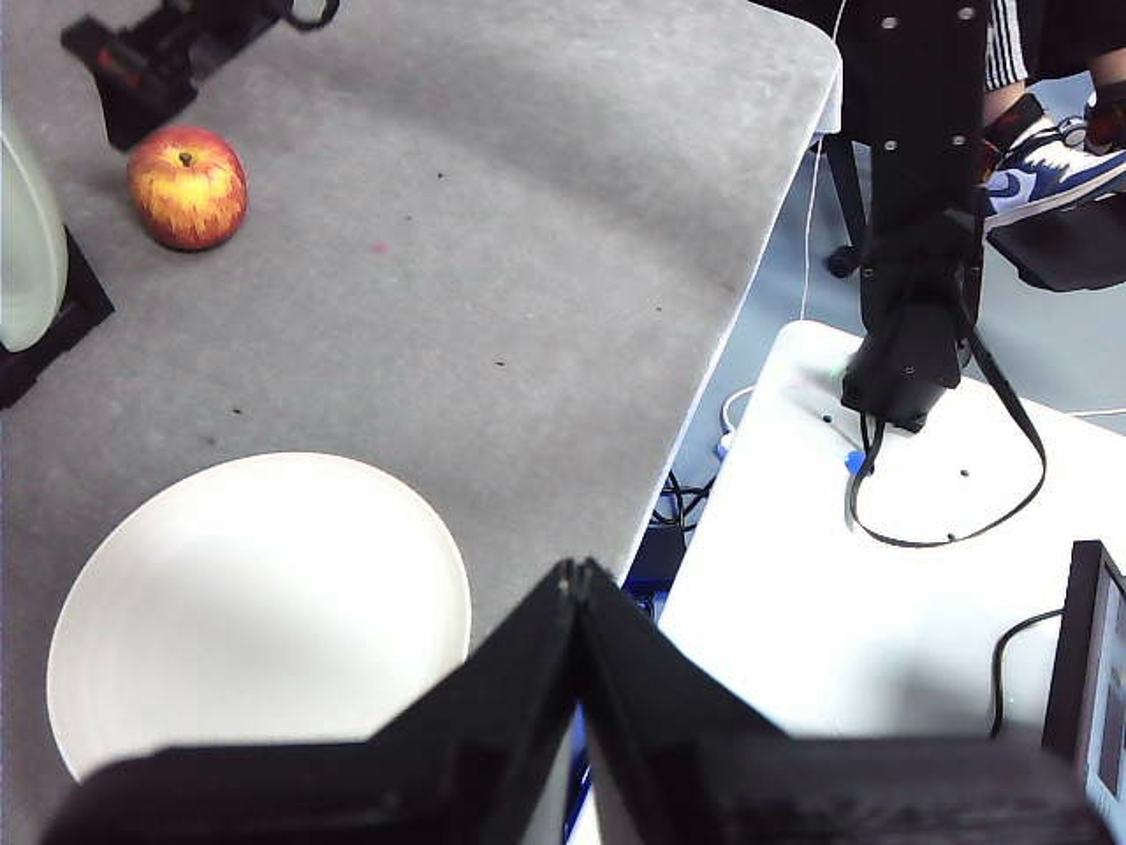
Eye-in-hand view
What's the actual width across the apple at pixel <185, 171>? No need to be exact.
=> Around 7 centimetres, I'd say.
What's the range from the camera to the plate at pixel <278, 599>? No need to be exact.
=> It's roughly 43 centimetres from the lens.
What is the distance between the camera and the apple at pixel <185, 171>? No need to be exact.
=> About 51 centimetres.
